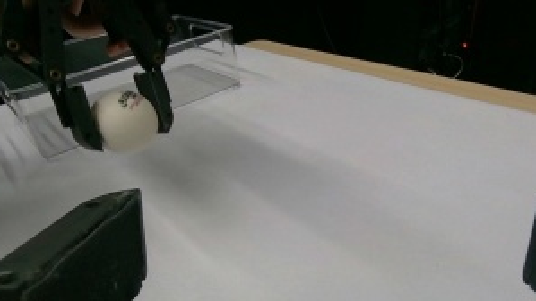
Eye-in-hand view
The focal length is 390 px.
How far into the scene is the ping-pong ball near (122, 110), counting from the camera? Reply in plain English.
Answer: It's about 23.0 centimetres away.
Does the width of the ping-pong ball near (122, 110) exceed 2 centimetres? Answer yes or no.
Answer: yes
